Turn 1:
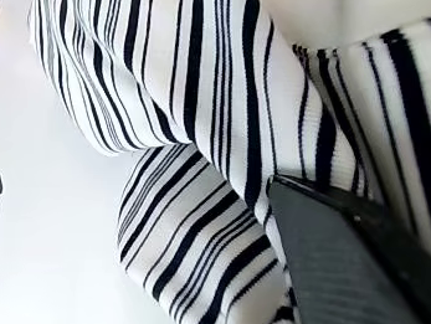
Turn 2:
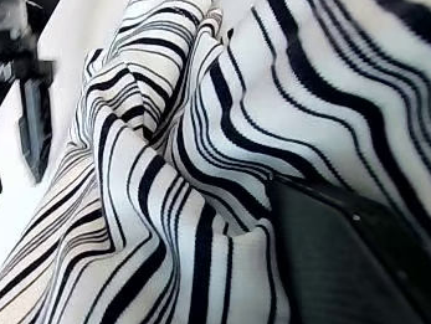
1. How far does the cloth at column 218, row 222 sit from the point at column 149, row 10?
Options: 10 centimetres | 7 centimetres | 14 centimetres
14 centimetres
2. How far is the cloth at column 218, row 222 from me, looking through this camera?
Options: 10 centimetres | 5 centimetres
10 centimetres
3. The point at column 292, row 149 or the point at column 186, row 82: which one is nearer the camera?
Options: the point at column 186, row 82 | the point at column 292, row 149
the point at column 292, row 149
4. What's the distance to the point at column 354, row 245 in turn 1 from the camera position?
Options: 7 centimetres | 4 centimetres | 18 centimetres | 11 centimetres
7 centimetres
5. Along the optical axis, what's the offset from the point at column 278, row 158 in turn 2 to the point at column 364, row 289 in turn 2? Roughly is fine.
-3 centimetres
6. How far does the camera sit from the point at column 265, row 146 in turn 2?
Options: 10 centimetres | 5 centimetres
10 centimetres
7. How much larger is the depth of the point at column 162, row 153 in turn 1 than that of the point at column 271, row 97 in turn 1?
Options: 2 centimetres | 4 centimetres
4 centimetres
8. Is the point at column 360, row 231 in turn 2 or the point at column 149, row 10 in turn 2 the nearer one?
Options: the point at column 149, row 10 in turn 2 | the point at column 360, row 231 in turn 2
the point at column 360, row 231 in turn 2
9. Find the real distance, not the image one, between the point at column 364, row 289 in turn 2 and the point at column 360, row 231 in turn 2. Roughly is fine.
1 centimetre
